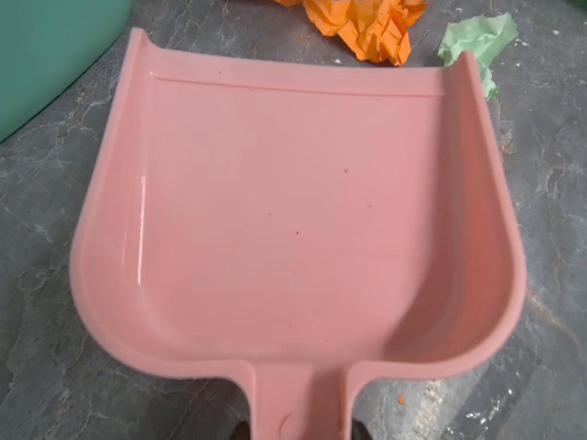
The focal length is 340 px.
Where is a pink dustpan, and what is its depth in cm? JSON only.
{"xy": [297, 250], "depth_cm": 13.2}
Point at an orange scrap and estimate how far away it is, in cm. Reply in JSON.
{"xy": [370, 21], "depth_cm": 22.8}
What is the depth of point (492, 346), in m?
0.090
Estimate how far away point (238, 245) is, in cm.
13.1
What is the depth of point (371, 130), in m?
0.143
